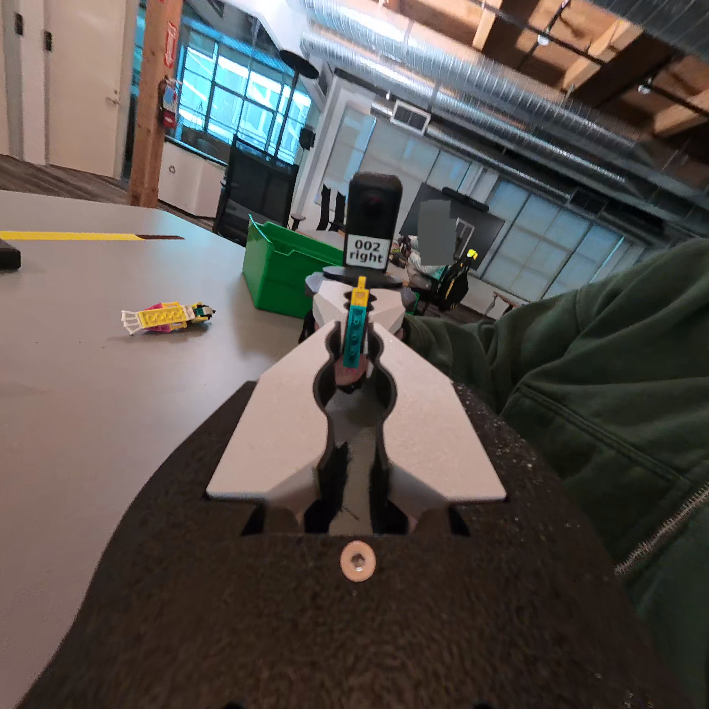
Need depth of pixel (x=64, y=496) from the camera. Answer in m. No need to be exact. 0.15 meters
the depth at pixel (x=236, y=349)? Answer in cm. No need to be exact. 33 centimeters
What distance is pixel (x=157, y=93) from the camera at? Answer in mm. 2691 millimeters
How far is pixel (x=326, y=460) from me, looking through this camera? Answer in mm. 71 millimeters
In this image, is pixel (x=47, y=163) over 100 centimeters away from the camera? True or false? True
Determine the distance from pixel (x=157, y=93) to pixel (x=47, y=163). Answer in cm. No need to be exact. 177 centimeters
